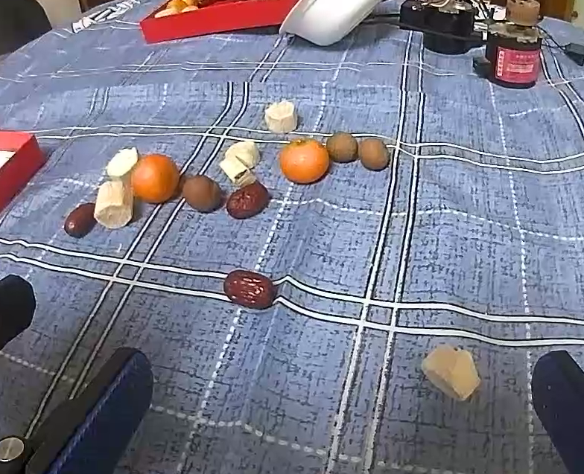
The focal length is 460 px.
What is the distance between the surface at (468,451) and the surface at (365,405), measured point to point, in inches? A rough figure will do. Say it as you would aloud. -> two inches
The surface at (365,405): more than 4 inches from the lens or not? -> yes
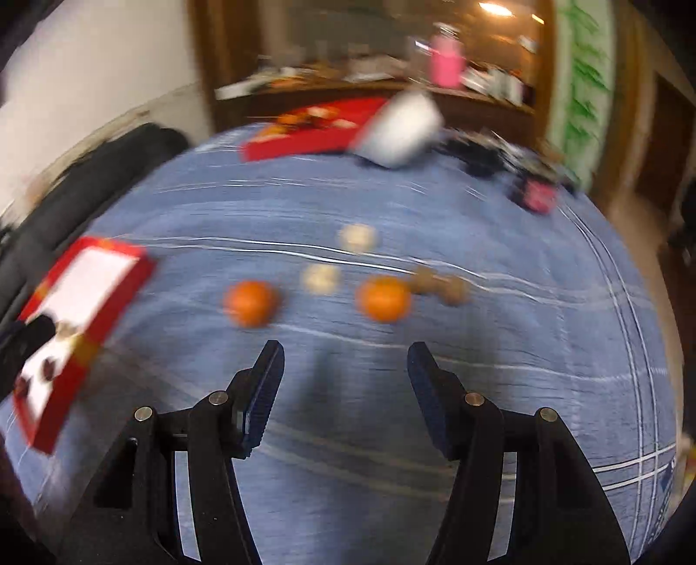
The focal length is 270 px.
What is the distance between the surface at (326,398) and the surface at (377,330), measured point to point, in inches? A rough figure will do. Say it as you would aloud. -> two inches
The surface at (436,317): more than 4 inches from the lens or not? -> yes
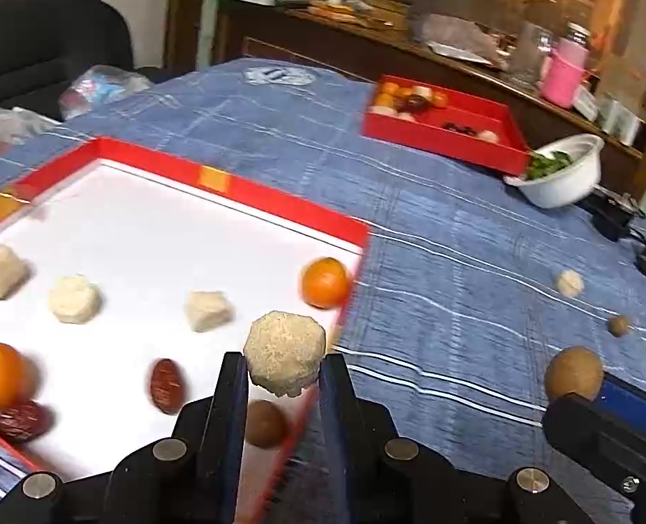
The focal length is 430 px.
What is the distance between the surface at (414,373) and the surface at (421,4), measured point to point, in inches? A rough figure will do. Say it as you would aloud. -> thirty-six inches
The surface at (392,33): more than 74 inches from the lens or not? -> no
